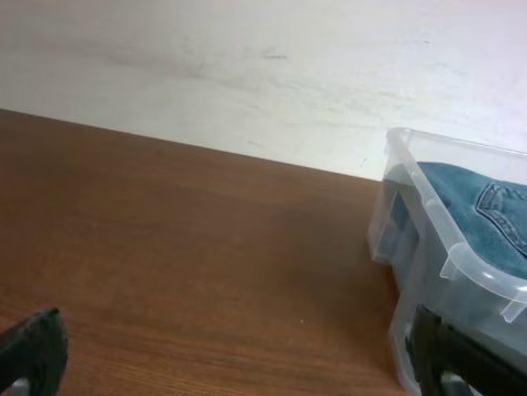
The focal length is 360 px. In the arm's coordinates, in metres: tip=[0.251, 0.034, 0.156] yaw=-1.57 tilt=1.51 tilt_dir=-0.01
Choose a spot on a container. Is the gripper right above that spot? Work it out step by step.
Container: at (460, 270)
Where the gripper would land: below the picture
Offset right in the picture ≈ 0.139 m
Offset up in the picture ≈ 0.096 m
Picture right, in the arm's axes = (cos(yaw), sin(yaw)) = (cos(-1.57), sin(-1.57)) = (0.001, -1.000)
Picture up, in the arm's axes = (-sin(yaw), cos(yaw)) = (1.000, 0.001)
Move = offset right × picture right + offset up × picture up = 0.139 × (0.001, -1.000) + 0.096 × (1.000, 0.001) = (0.096, -0.139) m
New position = tip + move = (0.251, 0.034) + (0.096, -0.139) = (0.347, -0.105) m
Distance to move = √(0.096² + (-0.139)²) = 0.169 m
Lined up (within 0.02 m)? 0.169 ≥ 0.02, so no
